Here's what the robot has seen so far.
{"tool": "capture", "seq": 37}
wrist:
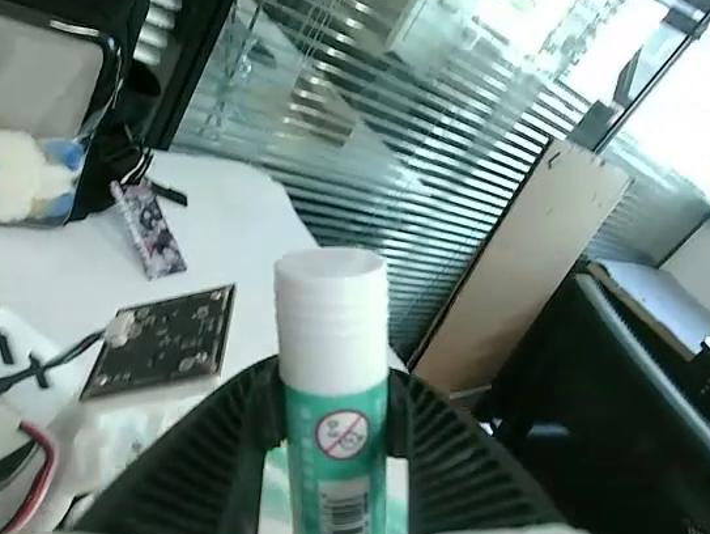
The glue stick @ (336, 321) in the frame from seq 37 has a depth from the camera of 4 inches.
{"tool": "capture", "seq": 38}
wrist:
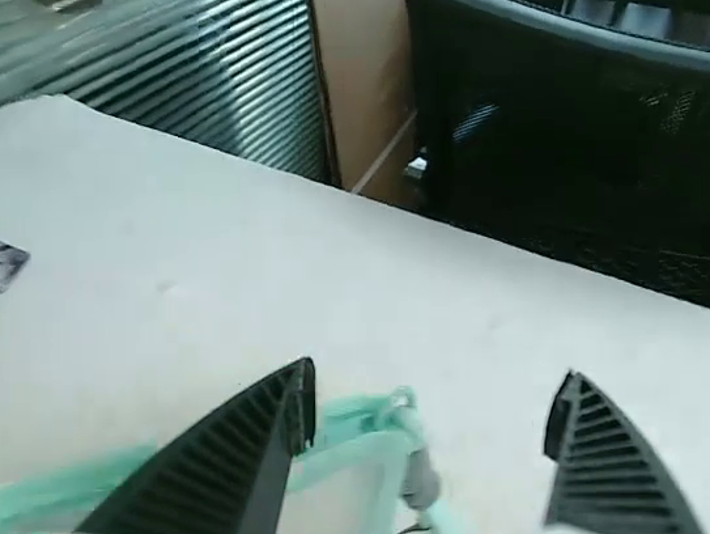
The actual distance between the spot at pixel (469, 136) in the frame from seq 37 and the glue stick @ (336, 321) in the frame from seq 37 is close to 45 inches.
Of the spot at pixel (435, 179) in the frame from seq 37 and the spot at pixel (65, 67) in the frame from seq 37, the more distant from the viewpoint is the spot at pixel (435, 179) in the frame from seq 37.
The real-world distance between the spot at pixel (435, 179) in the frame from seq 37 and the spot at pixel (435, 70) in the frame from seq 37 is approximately 10 inches.
